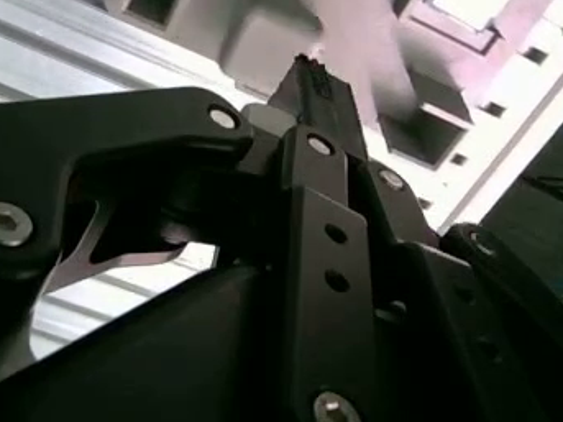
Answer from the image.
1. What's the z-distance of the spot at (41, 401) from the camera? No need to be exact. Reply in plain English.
The distance from the camera to the spot at (41, 401) is 6cm.
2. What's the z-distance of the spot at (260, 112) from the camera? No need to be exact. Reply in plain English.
The z-distance from the camera to the spot at (260, 112) is 14cm.
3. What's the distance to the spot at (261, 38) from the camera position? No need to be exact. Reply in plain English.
The spot at (261, 38) appears at a camera distance of 21cm.
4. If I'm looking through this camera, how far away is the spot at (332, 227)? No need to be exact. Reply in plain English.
The spot at (332, 227) sits 10cm from the camera.
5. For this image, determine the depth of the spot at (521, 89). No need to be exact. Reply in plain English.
The distance from the camera to the spot at (521, 89) is 39cm.
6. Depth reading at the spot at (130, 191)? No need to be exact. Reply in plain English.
Looking through the camera, the spot at (130, 191) is about 11cm away.
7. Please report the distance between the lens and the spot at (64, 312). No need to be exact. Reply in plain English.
From where the picture was taken, the spot at (64, 312) is about 50cm away.
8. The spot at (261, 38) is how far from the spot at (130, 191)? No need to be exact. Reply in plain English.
The distance separating the spot at (130, 191) and the spot at (261, 38) is roughly 12cm.
